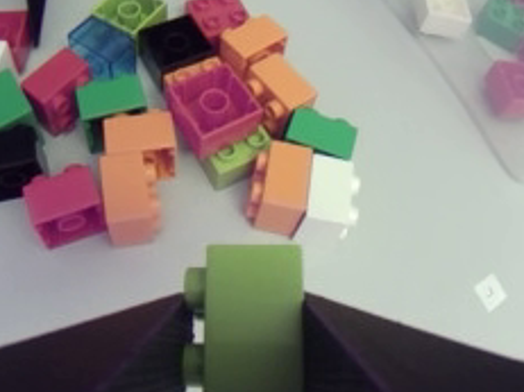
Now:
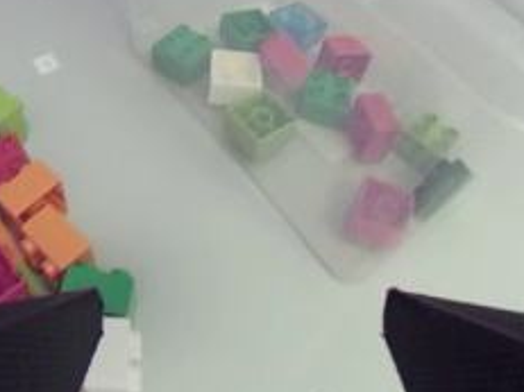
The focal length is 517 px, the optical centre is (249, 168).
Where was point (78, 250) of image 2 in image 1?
[306, 95]
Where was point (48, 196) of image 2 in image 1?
[273, 47]
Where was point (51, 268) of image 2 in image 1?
[278, 107]
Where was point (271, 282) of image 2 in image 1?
[456, 165]
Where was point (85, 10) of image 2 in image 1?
out of view
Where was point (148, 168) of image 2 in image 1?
[352, 47]
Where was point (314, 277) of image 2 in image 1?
[491, 169]
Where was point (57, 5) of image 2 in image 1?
out of view
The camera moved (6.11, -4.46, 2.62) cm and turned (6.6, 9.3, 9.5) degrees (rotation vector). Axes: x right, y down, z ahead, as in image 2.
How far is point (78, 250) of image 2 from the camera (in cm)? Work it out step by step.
In image 1: (306, 95)
Lens distortion: too large to triangulate
Estimated depth ≈ 22.4 cm
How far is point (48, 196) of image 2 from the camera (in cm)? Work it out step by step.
In image 1: (273, 47)
Lens distortion: too large to triangulate
Estimated depth ≈ 24.2 cm
